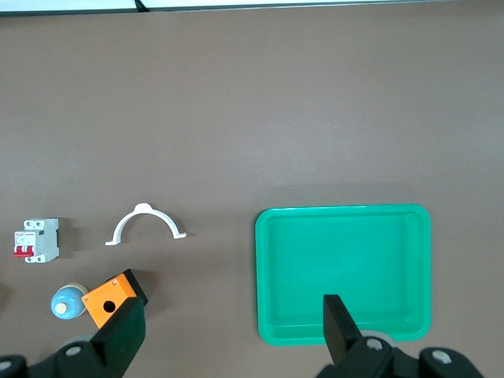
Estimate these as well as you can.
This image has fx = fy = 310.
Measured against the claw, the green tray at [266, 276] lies right.
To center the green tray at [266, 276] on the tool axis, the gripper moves 1.5 inches right and 6.0 inches down.
